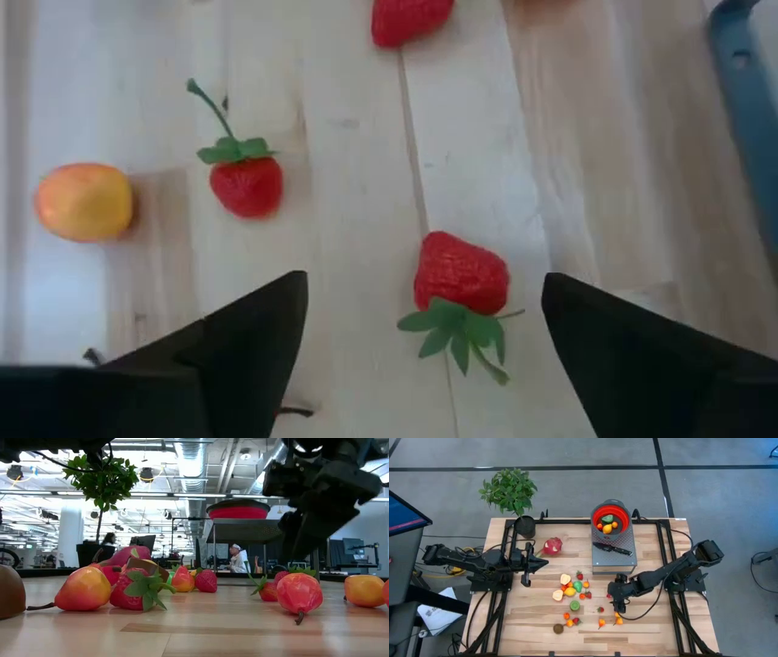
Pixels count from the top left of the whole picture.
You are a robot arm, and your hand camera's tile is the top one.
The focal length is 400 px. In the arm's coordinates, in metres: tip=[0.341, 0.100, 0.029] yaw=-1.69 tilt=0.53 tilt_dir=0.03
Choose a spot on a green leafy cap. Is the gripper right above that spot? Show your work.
Green leafy cap: pixel (447, 319)
Spot straight below the gripper: (427, 286)
Offset right in the picture ~ 0.007 m
Offset up in the picture ~ -0.011 m
Picture right, in the arm's axes = (cos(yaw), sin(yaw)) = (cos(-1.69), sin(-1.69)) = (-0.119, -0.993)
Picture up, in the arm's axes = (-sin(yaw), cos(yaw)) = (0.993, -0.119)
Move = offset right * picture right + offset up * picture up = 0.007 * (-0.119, -0.993) + (-0.011) * (0.993, -0.119) = (-0.012, -0.006) m
New position = tip + move = (0.341, 0.100) + (-0.012, -0.006) = (0.329, 0.094) m
Distance to move = sqrt((-0.012)**2 + (-0.006)**2) = 0.013 m
Lined up (within 0.02 m)? 0.013 < 0.02, so yes
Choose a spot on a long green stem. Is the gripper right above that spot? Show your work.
Long green stem: pixel (211, 107)
Spot straight below the gripper: (427, 286)
Offset right in the picture ~ -0.091 m
Offset up in the picture ~ 0.075 m
Picture right, in the arm's axes = (cos(yaw), sin(yaw)) = (cos(-1.69), sin(-1.69)) = (-0.119, -0.993)
Picture up, in the arm's axes = (-sin(yaw), cos(yaw)) = (0.993, -0.119)
Move = offset right * picture right + offset up * picture up = -0.091 * (-0.119, -0.993) + 0.075 * (0.993, -0.119) = (0.085, 0.081) m
New position = tip + move = (0.341, 0.100) + (0.085, 0.081) = (0.426, 0.181) m
Distance to move = sqrt(0.085**2 + 0.081**2) = 0.117 m
Lined up (within 0.02 m)? 0.117 >= 0.02, so no
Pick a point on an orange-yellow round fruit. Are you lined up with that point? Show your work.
Orange-yellow round fruit: pixel (83, 202)
Spot straight below the gripper: (427, 286)
Offset right in the picture ~ -0.122 m
Offset up in the picture ~ 0.029 m
Picture right, in the arm's axes = (cos(yaw), sin(yaw)) = (cos(-1.69), sin(-1.69)) = (-0.119, -0.993)
Picture up, in the arm's axes = (-sin(yaw), cos(yaw)) = (0.993, -0.119)
Move = offset right * picture right + offset up * picture up = -0.122 * (-0.119, -0.993) + 0.029 * (0.993, -0.119) = (0.043, 0.118) m
New position = tip + move = (0.341, 0.100) + (0.043, 0.118) = (0.384, 0.218) m
Distance to move = sqrt(0.043**2 + 0.118**2) = 0.126 m
Lined up (within 0.02 m)? 0.126 >= 0.02, so no
